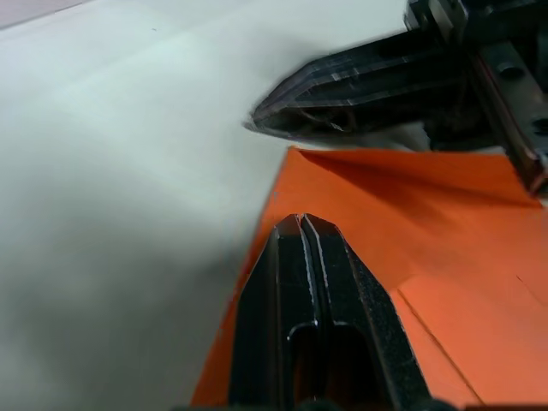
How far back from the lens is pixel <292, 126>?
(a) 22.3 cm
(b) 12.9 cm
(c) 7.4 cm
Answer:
b
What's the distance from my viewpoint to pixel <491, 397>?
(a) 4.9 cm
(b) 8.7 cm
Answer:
b
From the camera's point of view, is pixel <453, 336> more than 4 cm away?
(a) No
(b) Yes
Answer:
b
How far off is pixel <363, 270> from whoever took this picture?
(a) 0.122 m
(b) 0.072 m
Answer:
b
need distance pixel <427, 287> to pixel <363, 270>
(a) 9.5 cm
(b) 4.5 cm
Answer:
b
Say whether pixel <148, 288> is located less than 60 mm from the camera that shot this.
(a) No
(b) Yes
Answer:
a
